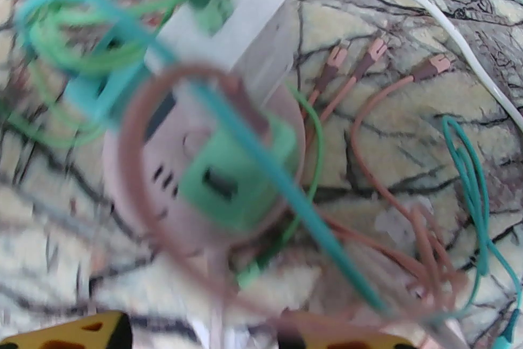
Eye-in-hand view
[request] What about the green adapter at (223, 183), within 0.05 metres of the jaw tips? True or false?
[reply] true
[request] What is the two-direction offset between the gripper axis and the white adapter at (254, 46)?
[reply] Correction is 0.013 metres right and 0.053 metres up.
[request] Would the white adapter at (254, 46) remain out ahead of the end effector after it moves 0.03 metres forward? True or false?
[reply] true
